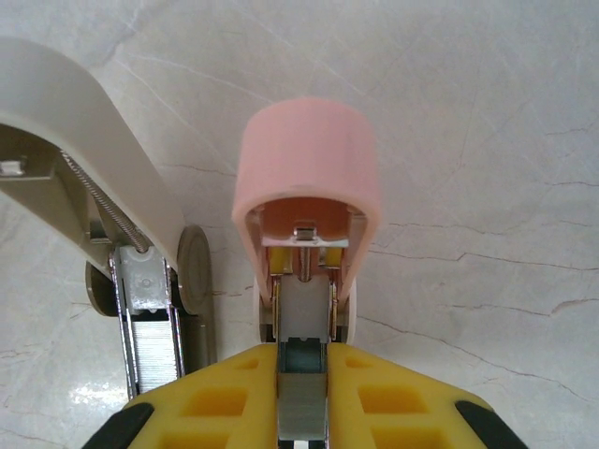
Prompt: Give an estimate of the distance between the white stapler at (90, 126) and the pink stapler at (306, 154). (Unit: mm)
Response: 36 mm

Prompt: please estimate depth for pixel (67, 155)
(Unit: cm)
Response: 6 cm

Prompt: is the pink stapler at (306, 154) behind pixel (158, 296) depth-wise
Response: no

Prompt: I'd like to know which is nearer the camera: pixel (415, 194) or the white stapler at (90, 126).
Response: the white stapler at (90, 126)

